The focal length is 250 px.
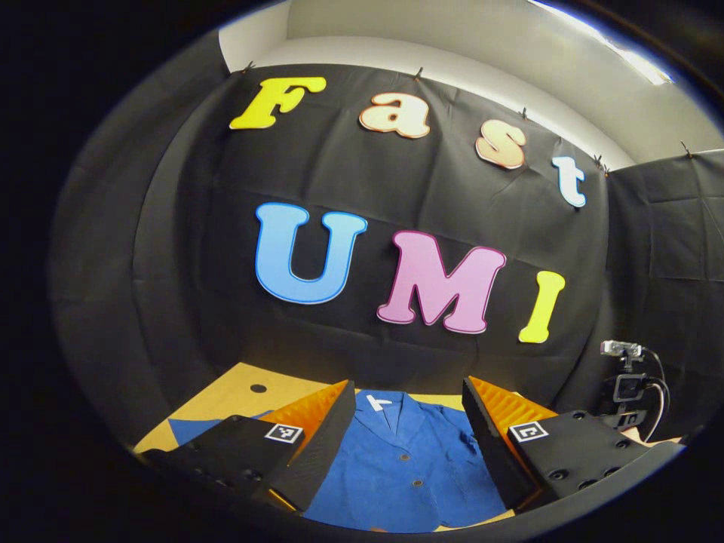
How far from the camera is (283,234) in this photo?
625mm

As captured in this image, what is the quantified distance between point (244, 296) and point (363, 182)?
0.507 m

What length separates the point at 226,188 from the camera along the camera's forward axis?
62.2 centimetres

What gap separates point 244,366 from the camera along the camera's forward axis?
70.0cm

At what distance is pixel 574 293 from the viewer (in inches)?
24.29

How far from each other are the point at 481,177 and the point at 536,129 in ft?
1.164

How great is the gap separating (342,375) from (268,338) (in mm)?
266

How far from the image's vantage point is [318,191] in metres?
0.605

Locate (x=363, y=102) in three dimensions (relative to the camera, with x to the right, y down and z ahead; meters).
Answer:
(-0.028, -0.565, 0.547)

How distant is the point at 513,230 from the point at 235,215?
82.5 cm

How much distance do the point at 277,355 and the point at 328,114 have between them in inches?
33.33

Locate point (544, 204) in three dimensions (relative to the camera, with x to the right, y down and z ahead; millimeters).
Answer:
(558, -253, 571)

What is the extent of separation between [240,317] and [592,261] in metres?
1.258

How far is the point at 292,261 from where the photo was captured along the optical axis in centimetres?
64.4

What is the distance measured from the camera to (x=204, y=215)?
0.642 m

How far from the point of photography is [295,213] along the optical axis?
613mm

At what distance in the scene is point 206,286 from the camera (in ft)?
2.252

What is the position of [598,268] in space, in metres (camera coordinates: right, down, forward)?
(0.885, -0.024, 0.586)
